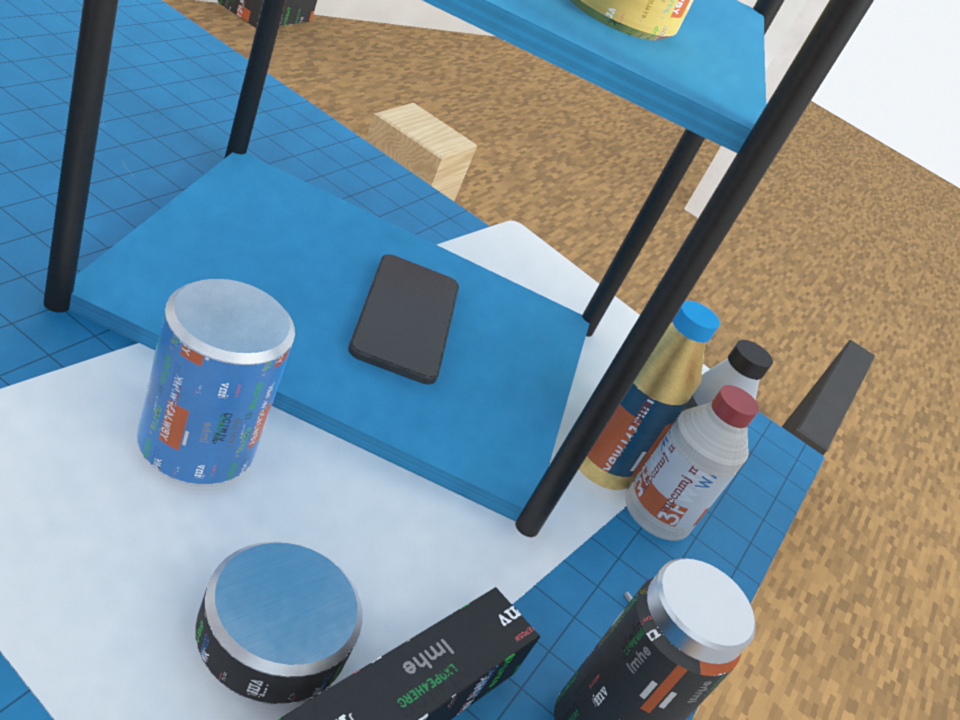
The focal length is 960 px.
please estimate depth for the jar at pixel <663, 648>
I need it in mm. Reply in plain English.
It's about 481 mm away.
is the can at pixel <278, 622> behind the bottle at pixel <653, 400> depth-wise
No.
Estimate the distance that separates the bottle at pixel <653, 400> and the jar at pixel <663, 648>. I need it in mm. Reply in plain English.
Estimated: 235 mm.
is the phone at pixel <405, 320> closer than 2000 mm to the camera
Yes.
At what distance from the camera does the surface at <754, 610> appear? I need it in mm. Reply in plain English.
1797 mm from the camera.
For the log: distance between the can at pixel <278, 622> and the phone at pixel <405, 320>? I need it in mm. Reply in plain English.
The distance is about 317 mm.
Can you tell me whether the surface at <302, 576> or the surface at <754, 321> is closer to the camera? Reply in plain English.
The surface at <302, 576>, by the look of it.
